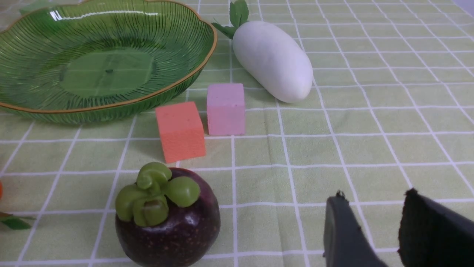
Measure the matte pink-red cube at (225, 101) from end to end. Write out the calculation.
Real size: about 4.8 cm
Edge pixels: (225, 83), (227, 135)
Size in pixels = sqrt((227 - 225)^2 + (135 - 83)^2) = 52 px
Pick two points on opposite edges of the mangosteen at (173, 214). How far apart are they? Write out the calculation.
Real size: about 6.3 cm
Edge pixels: (116, 214), (219, 214)
Size in pixels = 219 - 116 = 103 px
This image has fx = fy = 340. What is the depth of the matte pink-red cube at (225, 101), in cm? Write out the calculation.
Depth = focal length * real size / size in pixels = 340 * 4.8 / 52 = 31.4 cm
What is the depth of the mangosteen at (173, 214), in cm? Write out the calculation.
Depth = focal length * real size / size in pixels = 340 * 6.3 / 103 = 20.8 cm
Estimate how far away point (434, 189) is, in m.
0.273
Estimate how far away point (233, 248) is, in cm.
23.3
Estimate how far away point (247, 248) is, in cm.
23.3
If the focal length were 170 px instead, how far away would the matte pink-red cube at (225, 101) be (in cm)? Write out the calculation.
Depth = focal length * real size / size in pixels = 170 * 4.8 / 52 = 15.7 cm
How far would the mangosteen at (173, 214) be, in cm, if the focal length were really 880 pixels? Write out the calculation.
Depth = focal length * real size / size in pixels = 880 * 6.3 / 103 = 53.8 cm
